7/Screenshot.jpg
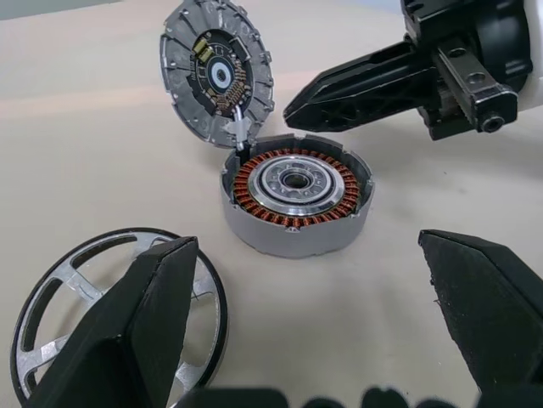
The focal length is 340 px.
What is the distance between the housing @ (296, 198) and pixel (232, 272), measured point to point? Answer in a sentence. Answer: The real-world distance between the housing @ (296, 198) and pixel (232, 272) is approximately 5.5 centimeters.
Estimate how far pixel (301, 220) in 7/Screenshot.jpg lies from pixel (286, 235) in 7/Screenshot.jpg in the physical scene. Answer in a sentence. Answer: Measured in 3D, the distance from pixel (286, 235) in 7/Screenshot.jpg to pixel (301, 220) in 7/Screenshot.jpg is 1.3 centimeters.
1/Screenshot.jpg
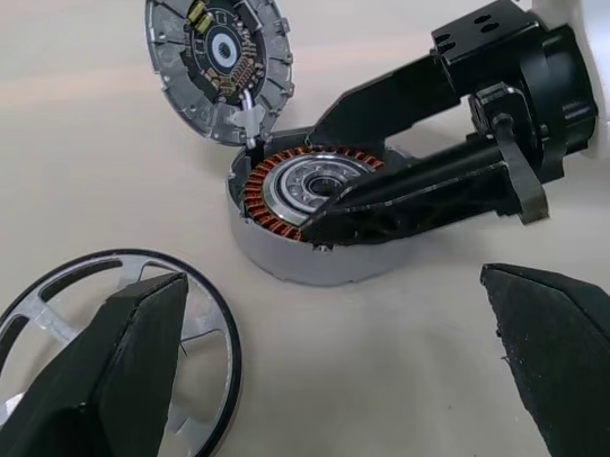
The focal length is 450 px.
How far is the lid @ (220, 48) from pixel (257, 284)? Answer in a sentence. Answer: A straight line from the lid @ (220, 48) to pixel (257, 284) would be 11.1 centimeters long.
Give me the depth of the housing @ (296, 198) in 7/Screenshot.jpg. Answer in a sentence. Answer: Looking through the camera, the housing @ (296, 198) in 7/Screenshot.jpg is about 19.0 centimeters away.
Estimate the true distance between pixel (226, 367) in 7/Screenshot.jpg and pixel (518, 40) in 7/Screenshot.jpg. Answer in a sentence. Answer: The distance of pixel (226, 367) in 7/Screenshot.jpg from pixel (518, 40) in 7/Screenshot.jpg is about 18.1 centimeters.
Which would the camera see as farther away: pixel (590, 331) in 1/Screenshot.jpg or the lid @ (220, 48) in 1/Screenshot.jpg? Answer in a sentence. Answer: When pixel (590, 331) in 1/Screenshot.jpg and the lid @ (220, 48) in 1/Screenshot.jpg are compared by camera distance, the farther is the lid @ (220, 48) in 1/Screenshot.jpg.
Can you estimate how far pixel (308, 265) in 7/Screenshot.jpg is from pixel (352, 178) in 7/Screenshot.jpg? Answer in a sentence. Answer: From pixel (352, 178) in 7/Screenshot.jpg to pixel (308, 265) in 7/Screenshot.jpg it is 6.3 centimeters.
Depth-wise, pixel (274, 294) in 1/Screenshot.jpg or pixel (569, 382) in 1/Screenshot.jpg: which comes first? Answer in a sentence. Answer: Pixel (274, 294) in 1/Screenshot.jpg and pixel (569, 382) in 1/Screenshot.jpg differ in depth, and the closer of them is pixel (569, 382) in 1/Screenshot.jpg.
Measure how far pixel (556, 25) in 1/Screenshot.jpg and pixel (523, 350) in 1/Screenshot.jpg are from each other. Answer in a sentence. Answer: In the real scene, pixel (556, 25) in 1/Screenshot.jpg and pixel (523, 350) in 1/Screenshot.jpg are separated by 11.0 centimeters, point to point.
